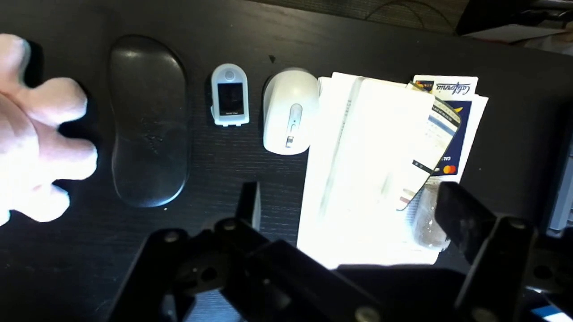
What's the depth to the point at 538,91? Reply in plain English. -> Roughly 0.442 m from the viewpoint.
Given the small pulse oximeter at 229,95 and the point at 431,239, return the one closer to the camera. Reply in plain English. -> That would be the small pulse oximeter at 229,95.
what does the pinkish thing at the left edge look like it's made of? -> It looks like soft plush fabric, like a stuffed toy.
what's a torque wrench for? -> It tightens a bolt or nut to a set torque.
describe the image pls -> A dark tabletop seen from above with a plush item, a smooth black oval object, a small device with a dark screen, a white mouse and a pile of papers and cards, with black gripper parts at the bottom.
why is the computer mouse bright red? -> It isn't red, it's white.
